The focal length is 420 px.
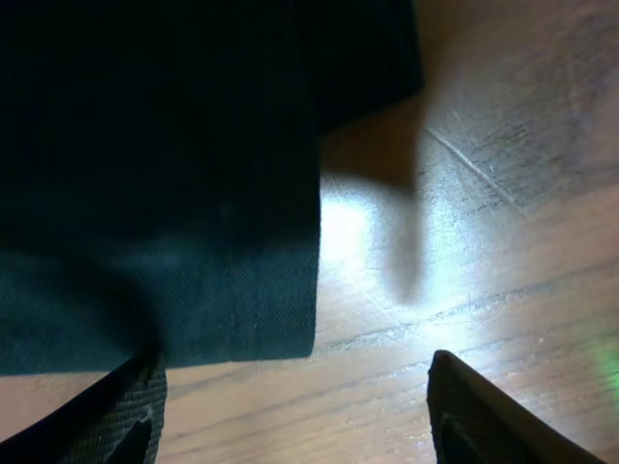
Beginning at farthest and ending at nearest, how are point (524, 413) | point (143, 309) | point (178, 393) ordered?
point (178, 393), point (143, 309), point (524, 413)

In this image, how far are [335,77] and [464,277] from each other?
0.188ft

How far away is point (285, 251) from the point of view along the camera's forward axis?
9.1 cm

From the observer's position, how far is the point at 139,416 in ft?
0.264

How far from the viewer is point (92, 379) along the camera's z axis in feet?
0.409

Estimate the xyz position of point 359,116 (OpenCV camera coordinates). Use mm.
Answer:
(9, -21, 75)

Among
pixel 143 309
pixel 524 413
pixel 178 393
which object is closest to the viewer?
pixel 524 413

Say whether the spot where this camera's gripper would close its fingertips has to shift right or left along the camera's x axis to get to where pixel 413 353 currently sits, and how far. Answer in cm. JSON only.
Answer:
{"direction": "right", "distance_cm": 3.2}

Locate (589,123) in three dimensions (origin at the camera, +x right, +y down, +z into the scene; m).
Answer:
(0.051, -0.020, 0.077)

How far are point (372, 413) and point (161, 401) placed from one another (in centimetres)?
7.2

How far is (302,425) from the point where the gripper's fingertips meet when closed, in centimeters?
5.7

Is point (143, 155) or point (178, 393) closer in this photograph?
point (143, 155)

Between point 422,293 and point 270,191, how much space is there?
0.047m

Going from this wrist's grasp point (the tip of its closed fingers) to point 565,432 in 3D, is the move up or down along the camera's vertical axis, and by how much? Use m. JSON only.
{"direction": "down", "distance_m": 0.035}

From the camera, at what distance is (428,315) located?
10.8 cm

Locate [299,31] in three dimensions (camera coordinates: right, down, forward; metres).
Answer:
(-0.002, -0.032, 0.066)

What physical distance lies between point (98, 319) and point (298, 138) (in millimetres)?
67

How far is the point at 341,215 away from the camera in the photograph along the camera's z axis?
0.292 feet

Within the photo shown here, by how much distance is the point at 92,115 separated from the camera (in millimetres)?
72

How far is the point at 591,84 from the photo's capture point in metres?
0.073

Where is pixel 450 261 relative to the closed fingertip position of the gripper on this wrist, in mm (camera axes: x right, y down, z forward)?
(35, -28, 2)

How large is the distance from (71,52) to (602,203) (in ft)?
0.342

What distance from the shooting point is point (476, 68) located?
0.071m

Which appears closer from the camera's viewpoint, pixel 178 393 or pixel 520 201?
pixel 520 201

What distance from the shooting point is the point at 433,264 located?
9.8 cm

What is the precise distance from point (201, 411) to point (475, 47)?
128 mm

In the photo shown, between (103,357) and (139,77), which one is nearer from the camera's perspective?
(139,77)
